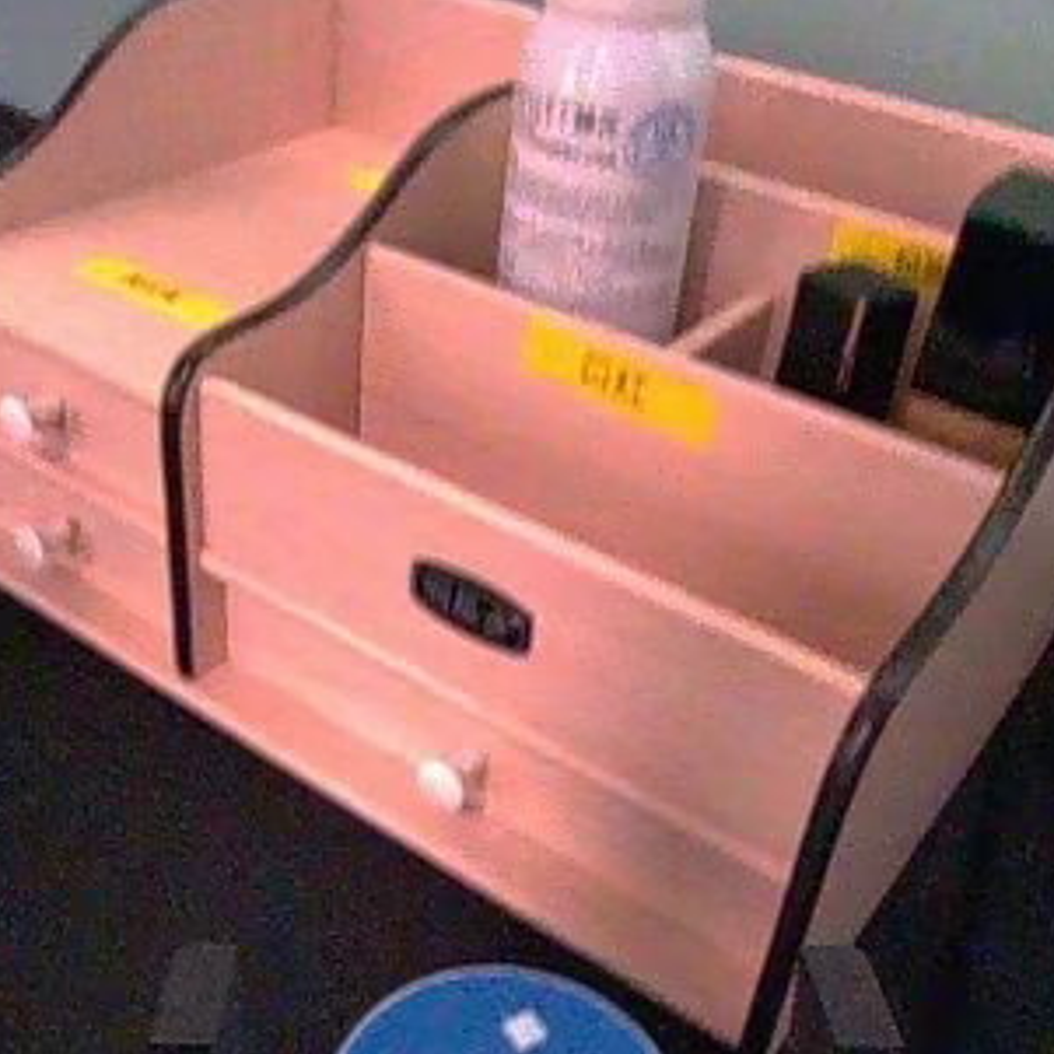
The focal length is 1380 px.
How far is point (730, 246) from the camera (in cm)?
34.0
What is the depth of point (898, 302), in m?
0.288
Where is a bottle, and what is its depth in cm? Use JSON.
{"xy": [614, 89], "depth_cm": 29.1}
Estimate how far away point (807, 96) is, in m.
0.364
